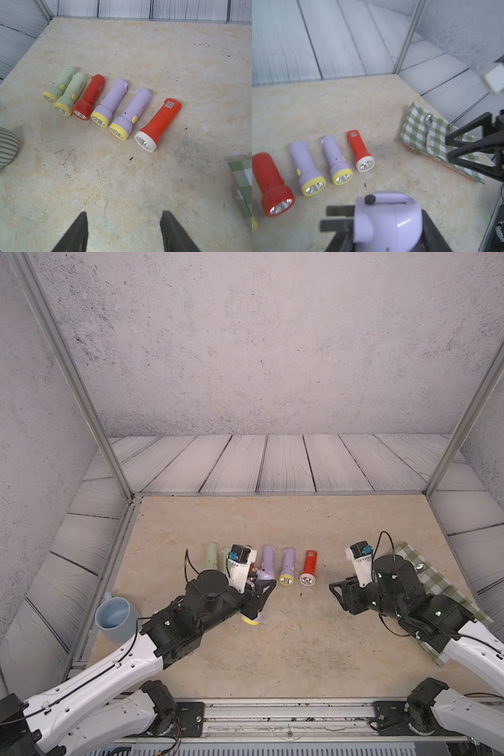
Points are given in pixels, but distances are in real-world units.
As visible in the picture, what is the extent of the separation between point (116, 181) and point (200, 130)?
197 mm

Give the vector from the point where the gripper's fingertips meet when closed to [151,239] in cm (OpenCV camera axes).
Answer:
(4.4, 12.6, 13.9)

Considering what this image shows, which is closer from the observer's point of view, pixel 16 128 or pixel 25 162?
pixel 25 162

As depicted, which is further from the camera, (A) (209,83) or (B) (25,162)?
(B) (25,162)

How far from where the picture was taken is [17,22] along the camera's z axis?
58.6cm

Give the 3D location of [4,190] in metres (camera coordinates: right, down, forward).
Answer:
(-0.300, 0.149, 0.341)

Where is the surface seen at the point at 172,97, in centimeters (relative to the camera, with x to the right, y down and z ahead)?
(11.0, -6.2, 33.8)

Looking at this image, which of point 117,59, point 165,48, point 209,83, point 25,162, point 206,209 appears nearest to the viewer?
point 206,209

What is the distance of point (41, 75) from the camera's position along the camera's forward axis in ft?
1.638

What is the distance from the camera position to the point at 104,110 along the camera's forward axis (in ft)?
1.058

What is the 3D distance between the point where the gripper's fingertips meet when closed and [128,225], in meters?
0.193

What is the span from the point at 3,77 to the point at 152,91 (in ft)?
2.066

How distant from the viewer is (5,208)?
321mm

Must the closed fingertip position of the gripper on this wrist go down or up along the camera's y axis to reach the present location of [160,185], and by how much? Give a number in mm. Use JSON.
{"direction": "down", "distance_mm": 51}

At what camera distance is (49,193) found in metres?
0.310

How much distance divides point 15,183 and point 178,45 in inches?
21.34

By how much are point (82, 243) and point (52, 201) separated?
0.279 m

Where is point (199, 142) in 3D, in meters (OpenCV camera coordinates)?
(0.145, 0.031, 0.278)

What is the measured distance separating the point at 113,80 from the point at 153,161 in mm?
241

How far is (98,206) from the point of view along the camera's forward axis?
10.81 inches

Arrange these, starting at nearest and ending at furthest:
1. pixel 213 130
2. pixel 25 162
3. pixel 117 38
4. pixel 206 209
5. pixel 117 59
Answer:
pixel 206 209 < pixel 213 130 < pixel 25 162 < pixel 117 59 < pixel 117 38

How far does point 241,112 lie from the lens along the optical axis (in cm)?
28.2

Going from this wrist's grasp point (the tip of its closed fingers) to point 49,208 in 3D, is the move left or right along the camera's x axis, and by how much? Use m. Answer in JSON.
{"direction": "left", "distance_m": 0.165}

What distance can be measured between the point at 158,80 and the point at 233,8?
0.857 feet

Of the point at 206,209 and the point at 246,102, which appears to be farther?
the point at 246,102

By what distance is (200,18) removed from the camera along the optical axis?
17.04 inches

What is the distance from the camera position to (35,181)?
331mm
